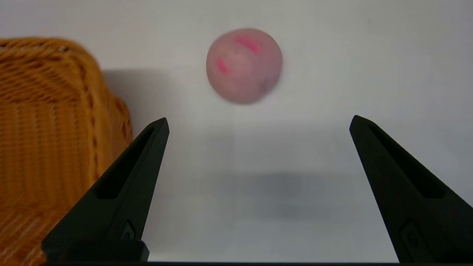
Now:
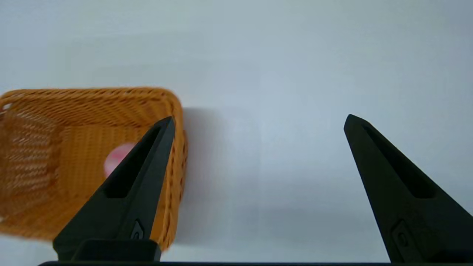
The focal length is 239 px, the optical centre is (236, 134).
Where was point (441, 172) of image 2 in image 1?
[461, 142]
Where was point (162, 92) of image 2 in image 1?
[64, 45]
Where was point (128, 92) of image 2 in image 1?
[2, 47]
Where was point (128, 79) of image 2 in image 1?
[25, 26]
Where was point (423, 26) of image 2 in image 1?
out of view
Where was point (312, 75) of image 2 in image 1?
[301, 14]
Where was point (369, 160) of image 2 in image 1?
on the gripper
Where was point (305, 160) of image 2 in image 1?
[293, 136]
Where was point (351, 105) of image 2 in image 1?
[355, 57]
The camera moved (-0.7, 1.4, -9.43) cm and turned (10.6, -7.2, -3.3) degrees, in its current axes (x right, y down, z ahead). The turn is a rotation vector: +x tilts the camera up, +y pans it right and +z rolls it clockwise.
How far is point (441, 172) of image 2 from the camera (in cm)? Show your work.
Match in image 1: (461, 142)
Lens distortion: small
Without the rotation = (461, 142) rotated by (-10.6, 7.2, 3.3) degrees = (532, 208)
Parallax in x = 532 − 441 = 91 px
Pixels from centre = 532 − 236 = 296 px
Depth = (focal length × move right − pixels from centre × move ahead) / parallax = (239 × (-0.7) − 296 × (-9.43)) / 91 = (-167.3 − (-2791.28)) / 91 = 2623.98 / 91 = 28.8 cm
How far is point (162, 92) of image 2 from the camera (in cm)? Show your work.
Match in image 1: (64, 45)
Lens distortion: small
Without the rotation = (64, 45) rotated by (-10.6, 7.2, 3.3) degrees = (116, 90)
Parallax in x = 116 − 162 = -46 px
Pixels from centre = 116 − 236 = -120 px
Depth = (focal length × move right − pixels from centre × move ahead) / parallax = (239 × (-0.7) − (-120) × (-9.43)) / (-46) = (-167.3 − 1131.6) / (-46) = -1298.9 / (-46) = 28.2 cm
